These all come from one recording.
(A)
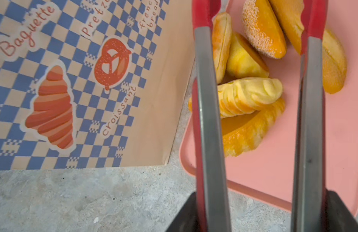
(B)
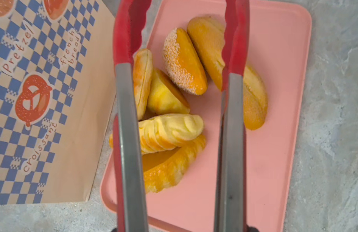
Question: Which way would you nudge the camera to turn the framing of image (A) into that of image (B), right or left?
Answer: Right

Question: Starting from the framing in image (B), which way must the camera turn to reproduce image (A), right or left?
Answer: Left

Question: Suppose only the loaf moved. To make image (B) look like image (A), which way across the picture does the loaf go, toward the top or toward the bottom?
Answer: Toward the top

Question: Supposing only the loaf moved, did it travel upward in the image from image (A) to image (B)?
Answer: No

